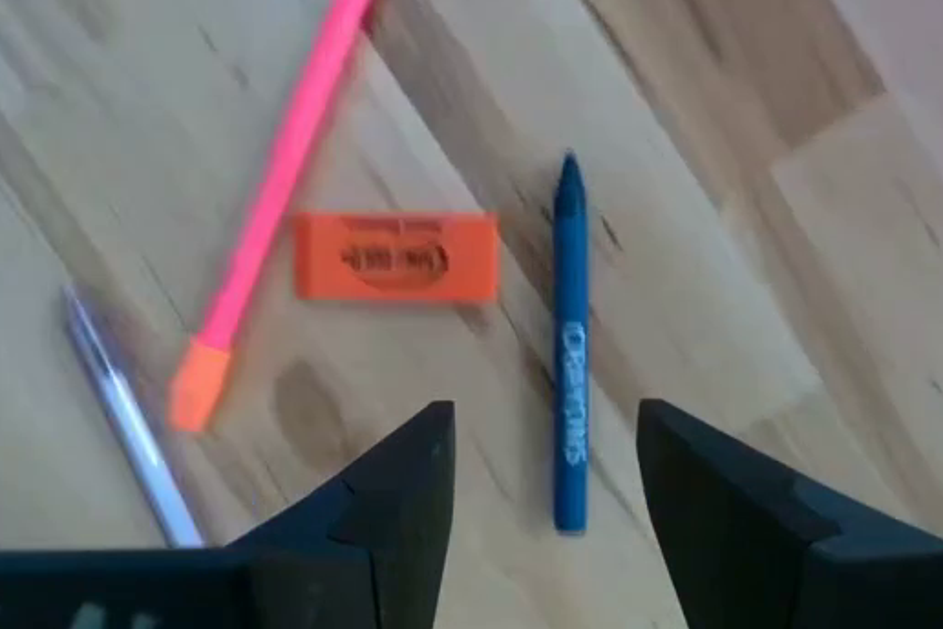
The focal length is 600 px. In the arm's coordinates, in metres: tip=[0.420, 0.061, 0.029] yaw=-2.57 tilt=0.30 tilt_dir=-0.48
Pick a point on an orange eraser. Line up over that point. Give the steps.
Orange eraser: pixel (419, 258)
Spot straight below the gripper: (562, 388)
Offset right in the image ≈ -0.033 m
Offset up in the image ≈ 0.030 m
Image right, in the arm's axes = (cos(yaw), sin(yaw)) = (cos(-2.57), sin(-2.57)) = (-0.841, -0.541)
Image up, in the arm's axes = (-sin(yaw), cos(yaw)) = (0.541, -0.841)
Move = offset right × image right + offset up × image up = -0.033 × (-0.841, -0.541) + 0.030 × (0.541, -0.841) = (0.044, -0.007) m
Target = tip + move = (0.420, 0.061) + (0.044, -0.007) = (0.464, 0.054) m
Distance to move = √(0.044² + (-0.007)²) = 0.045 m
Lined up to begin with (within 0.02 m)? 0.045 ≥ 0.02, so no
